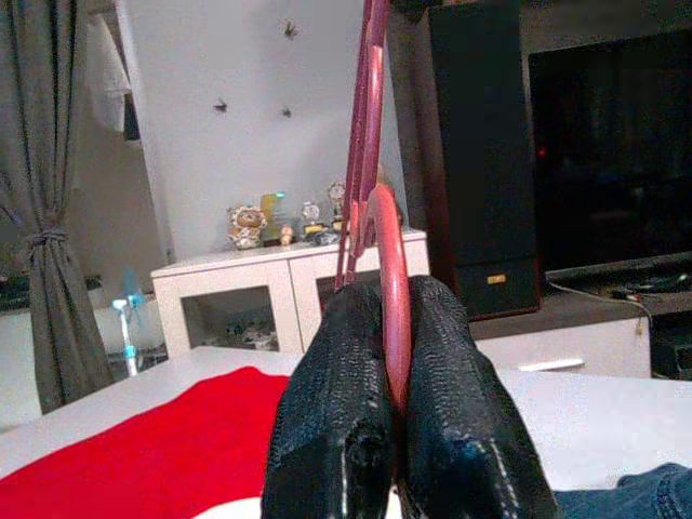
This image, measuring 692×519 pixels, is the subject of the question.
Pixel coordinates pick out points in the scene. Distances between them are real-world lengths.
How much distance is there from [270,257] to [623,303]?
94.4 centimetres

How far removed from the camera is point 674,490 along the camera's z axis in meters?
0.233

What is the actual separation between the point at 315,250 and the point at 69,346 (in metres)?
0.905

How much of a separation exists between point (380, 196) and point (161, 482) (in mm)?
512

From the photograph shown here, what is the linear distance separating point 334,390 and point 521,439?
0.085 ft

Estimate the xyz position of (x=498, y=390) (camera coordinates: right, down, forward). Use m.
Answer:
(0.022, 0.019, 0.062)

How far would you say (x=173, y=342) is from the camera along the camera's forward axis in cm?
116.2

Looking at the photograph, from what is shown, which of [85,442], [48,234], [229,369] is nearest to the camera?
[85,442]

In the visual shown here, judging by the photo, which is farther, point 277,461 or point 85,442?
point 85,442

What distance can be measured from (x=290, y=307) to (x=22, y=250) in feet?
3.048

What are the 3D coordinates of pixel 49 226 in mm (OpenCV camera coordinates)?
(-963, -95, 1408)

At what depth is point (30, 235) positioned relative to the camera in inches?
54.66

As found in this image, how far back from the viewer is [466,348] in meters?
0.069

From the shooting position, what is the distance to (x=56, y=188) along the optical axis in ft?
4.584

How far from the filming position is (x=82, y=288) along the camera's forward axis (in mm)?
1436

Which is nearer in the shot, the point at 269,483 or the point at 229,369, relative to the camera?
the point at 269,483

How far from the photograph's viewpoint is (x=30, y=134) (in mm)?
1355

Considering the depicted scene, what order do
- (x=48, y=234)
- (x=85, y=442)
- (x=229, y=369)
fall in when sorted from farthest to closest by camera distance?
(x=48, y=234) → (x=229, y=369) → (x=85, y=442)

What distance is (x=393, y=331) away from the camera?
0.236ft

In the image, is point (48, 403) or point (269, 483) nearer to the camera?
point (269, 483)

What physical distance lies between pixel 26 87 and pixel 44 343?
803 mm

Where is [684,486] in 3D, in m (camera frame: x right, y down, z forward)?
(0.179, 0.121, 0.230)

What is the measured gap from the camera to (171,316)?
1.156 m
